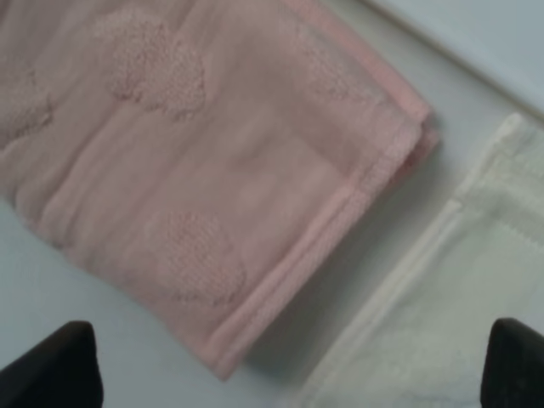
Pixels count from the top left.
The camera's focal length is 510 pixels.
**Should the TCP slide left or right to align with the tray seen at (477, 35)? Tell me briefly.**
From what I can see, right.

**How far above or below the gripper's pointing line does the tray seen at (477, 35) sit in the in-hand camera? Answer in a sentence.**
Shift 6.0 centimetres up to line up.

**How far ahead, along the approach direction, is the tray seen at (477, 35) from the gripper fingers? Answer in a sentence.**
It's 9.6 centimetres.

